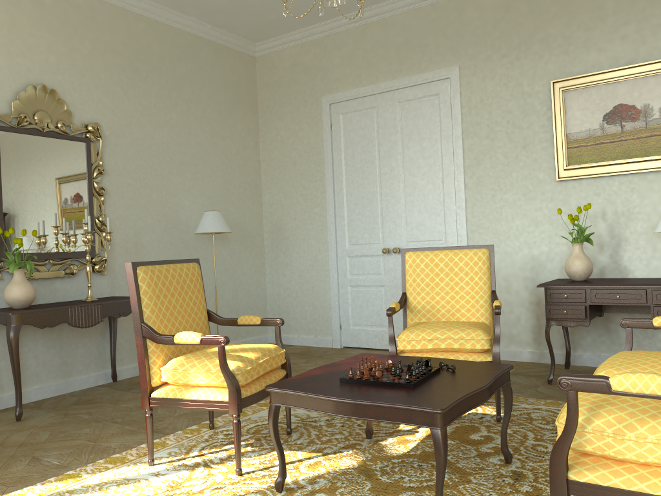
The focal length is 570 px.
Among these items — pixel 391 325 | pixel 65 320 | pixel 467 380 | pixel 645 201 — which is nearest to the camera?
pixel 467 380

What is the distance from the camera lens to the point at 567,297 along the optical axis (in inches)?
168

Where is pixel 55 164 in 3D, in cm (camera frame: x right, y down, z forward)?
(-230, -70, 477)

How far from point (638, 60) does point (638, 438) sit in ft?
13.1

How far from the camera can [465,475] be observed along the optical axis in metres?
2.71

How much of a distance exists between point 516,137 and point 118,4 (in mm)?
3918

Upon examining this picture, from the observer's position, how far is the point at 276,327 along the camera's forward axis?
3.47m

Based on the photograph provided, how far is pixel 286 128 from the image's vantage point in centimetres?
675

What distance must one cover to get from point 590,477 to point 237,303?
5194 millimetres

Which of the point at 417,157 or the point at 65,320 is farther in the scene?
the point at 417,157

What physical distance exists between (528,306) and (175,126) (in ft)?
12.8

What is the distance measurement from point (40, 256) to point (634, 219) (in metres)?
4.85

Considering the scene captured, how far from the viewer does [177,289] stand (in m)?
3.30

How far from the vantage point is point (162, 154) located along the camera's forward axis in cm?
576

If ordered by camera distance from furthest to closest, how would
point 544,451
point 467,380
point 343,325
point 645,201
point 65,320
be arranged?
1. point 343,325
2. point 645,201
3. point 65,320
4. point 544,451
5. point 467,380

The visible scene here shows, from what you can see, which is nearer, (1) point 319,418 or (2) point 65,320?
(1) point 319,418

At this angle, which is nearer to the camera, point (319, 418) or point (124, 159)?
point (319, 418)

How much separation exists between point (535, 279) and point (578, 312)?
3.25 ft

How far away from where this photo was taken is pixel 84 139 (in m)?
5.00

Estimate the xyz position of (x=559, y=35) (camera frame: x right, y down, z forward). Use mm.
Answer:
(2005, -1858, 5001)

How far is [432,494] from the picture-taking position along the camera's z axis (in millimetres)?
2523

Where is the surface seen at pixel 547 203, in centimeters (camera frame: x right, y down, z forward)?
(193, -39, 509)

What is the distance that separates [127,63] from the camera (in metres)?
5.46
